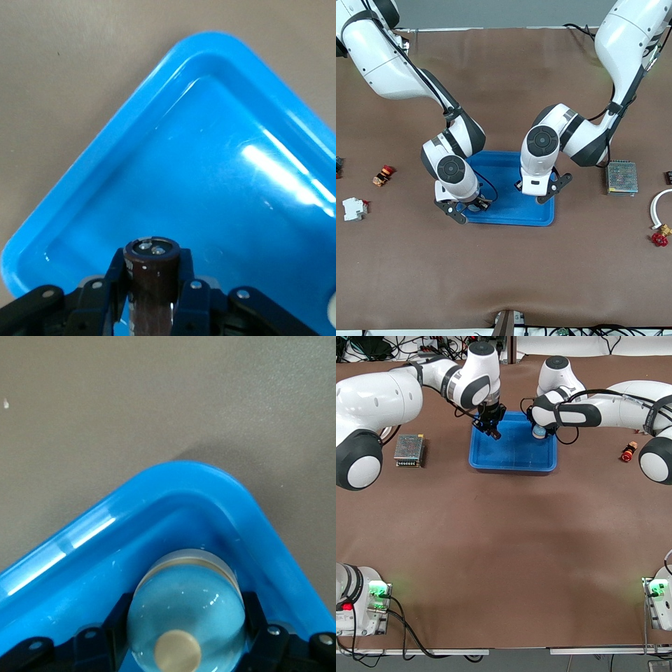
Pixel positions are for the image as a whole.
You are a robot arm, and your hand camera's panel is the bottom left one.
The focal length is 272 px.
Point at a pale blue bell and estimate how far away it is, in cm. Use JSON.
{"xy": [185, 612], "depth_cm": 11.8}
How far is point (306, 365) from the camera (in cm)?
13.6
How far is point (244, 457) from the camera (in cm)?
14.5
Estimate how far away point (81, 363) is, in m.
0.141
